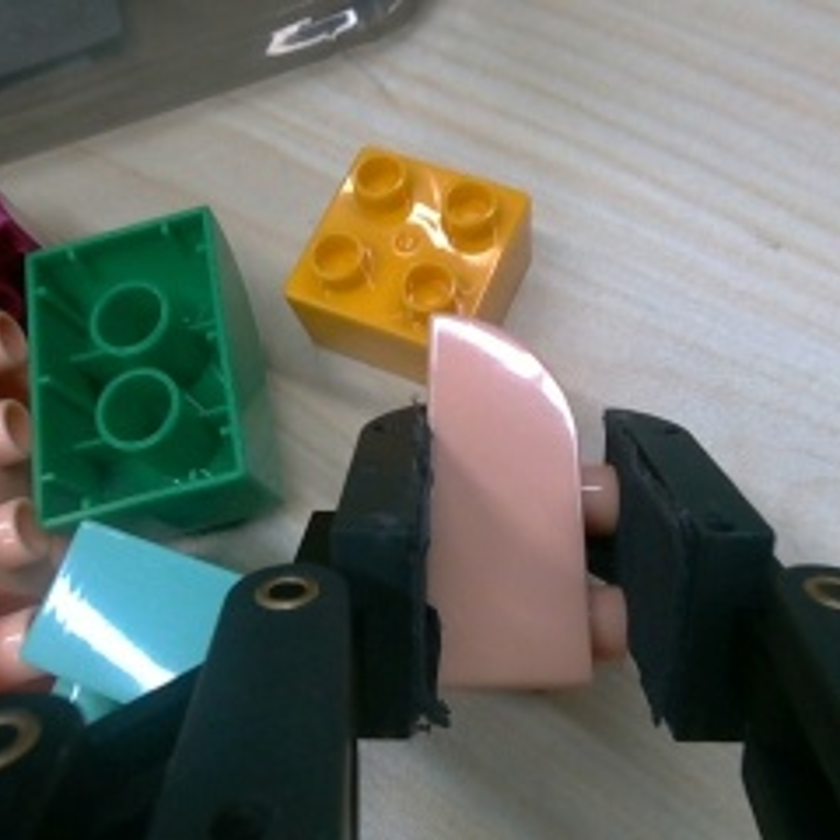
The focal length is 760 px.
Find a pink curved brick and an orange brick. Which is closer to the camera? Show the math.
Pink curved brick: at (505, 509), depth ≈ 9.1 cm
Orange brick: at (414, 253), depth ≈ 12.4 cm
Comparison: 9.1 < 12.4
Closer to the camera: pink curved brick
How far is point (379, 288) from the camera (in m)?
0.12
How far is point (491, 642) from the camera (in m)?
0.09
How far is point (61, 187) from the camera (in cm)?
15.9
